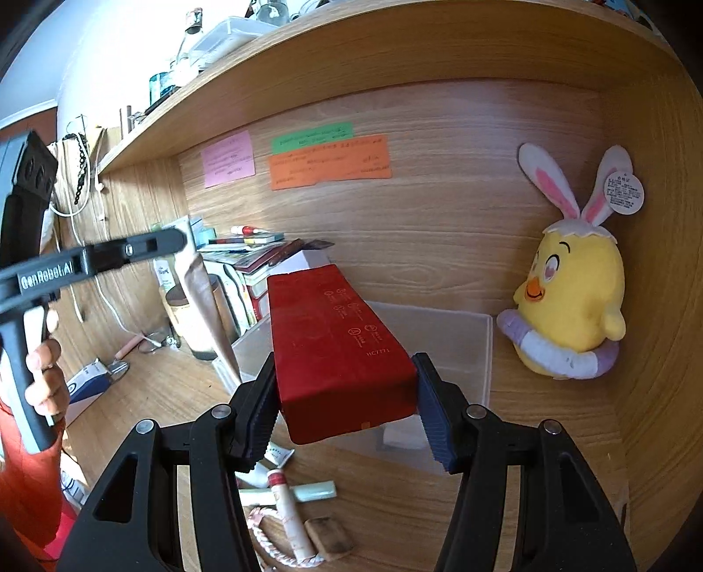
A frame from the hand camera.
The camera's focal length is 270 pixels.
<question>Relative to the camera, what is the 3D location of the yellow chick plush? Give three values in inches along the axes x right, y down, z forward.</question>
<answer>(8.2, 1.4, 7.8)</answer>
